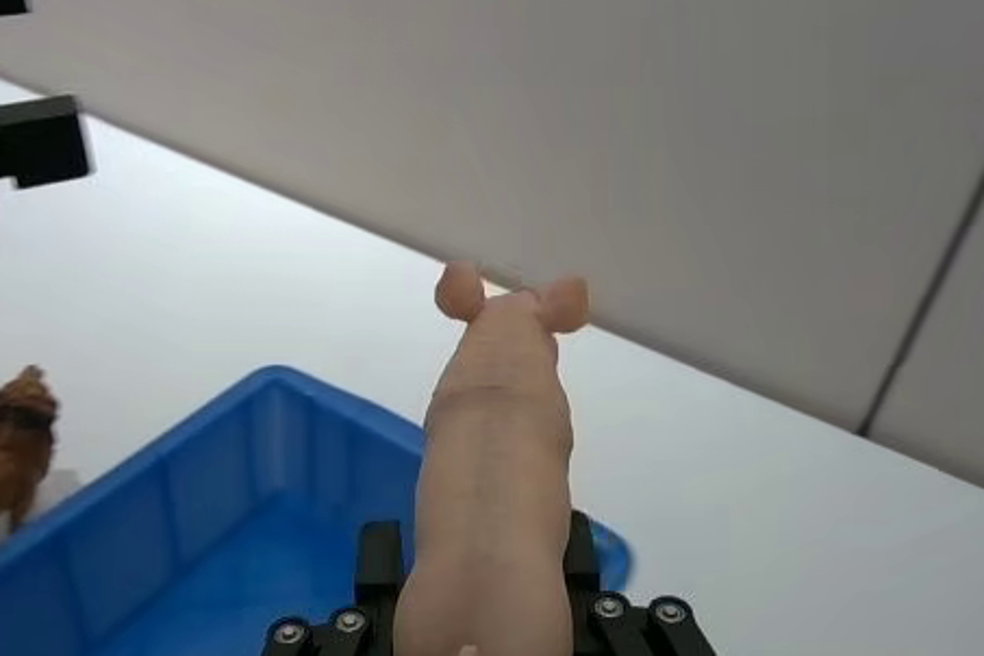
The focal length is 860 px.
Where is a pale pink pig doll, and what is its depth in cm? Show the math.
Position in the image: (496, 439)
Edges: (418, 489), (570, 498)
Size in pixels = √((570 − 418)² + (498 − 489)²) = 152 px
Physical size ≈ 2.8 cm
Distance from the camera = focal length × physical size ÷ size in pixels = 860 × 2.8 ÷ 152 = 15.8 cm
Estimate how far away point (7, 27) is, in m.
0.768
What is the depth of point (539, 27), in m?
0.494
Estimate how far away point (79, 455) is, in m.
0.426
